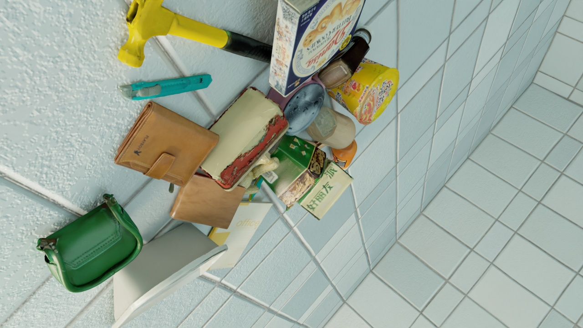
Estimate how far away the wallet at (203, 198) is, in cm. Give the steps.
Edges: (177, 193), (236, 211)
Physical size across the line of sight ≈ 11.3 cm
Size in pixels = √((236 − 177)² + (211 − 193)²) = 62 px
Focal length ≈ 420 px
Depth = focal length × physical size / size in pixels = 420 × 11.3 / 62 = 76.5 cm
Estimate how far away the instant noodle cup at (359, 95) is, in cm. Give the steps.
Edges: (396, 69), (353, 116)
Physical size across the line of sight ≈ 14.0 cm
Size in pixels = √((396 − 353)² + (116 − 69)²) = 64 px
Depth = focal length × physical size / size in pixels = 420 × 14.0 / 64 = 91.9 cm
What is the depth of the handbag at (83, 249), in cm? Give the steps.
Edges: (51, 273), (131, 219)
Physical size across the line of sight ≈ 14.4 cm
Size in pixels = √((131 − 51)² + (273 − 219)²) = 97 px
Depth = focal length × physical size / size in pixels = 420 × 14.4 / 97 = 62.4 cm
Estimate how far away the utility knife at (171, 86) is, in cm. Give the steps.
Edges: (121, 93), (210, 82)
Physical size across the line of sight ≈ 12.9 cm
Size in pixels = √((210 − 121)² + (93 − 82)²) = 90 px
Depth = focal length × physical size / size in pixels = 420 × 12.9 / 90 = 60.2 cm
